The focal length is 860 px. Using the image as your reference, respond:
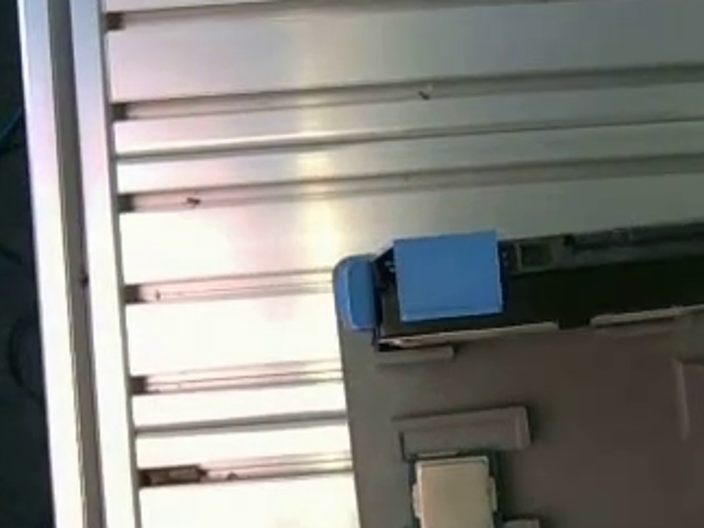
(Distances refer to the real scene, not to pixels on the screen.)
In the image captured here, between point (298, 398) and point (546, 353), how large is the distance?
10.9cm

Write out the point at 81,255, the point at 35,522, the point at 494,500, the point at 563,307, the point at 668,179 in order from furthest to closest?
1. the point at 35,522
2. the point at 81,255
3. the point at 668,179
4. the point at 494,500
5. the point at 563,307

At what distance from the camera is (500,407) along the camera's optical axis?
1.160 feet

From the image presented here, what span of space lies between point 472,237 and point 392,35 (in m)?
0.195

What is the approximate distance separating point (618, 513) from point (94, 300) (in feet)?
0.798

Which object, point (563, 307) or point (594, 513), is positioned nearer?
point (563, 307)

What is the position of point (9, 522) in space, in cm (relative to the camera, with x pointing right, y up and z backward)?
(-47.4, -36.3, -124.8)

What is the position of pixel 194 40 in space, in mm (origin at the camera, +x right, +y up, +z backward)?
(-67, 97, -397)

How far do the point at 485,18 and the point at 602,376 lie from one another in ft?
0.541

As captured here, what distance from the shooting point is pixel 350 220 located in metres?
0.382

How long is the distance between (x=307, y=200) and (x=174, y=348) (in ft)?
0.283

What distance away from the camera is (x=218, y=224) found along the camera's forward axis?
15.29 inches

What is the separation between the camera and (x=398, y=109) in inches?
15.13

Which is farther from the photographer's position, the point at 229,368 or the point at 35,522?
the point at 35,522

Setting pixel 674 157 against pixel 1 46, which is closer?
pixel 674 157

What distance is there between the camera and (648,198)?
0.368m

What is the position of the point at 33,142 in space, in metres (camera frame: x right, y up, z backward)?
(-0.136, 0.052, -0.398)

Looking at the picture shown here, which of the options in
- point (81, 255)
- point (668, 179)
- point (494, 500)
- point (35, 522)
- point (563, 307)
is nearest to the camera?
point (563, 307)

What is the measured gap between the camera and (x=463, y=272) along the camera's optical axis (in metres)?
0.215

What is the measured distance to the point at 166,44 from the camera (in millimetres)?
398

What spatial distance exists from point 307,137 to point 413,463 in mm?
149

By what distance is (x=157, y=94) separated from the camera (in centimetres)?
39.7

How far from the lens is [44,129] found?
1.304 feet
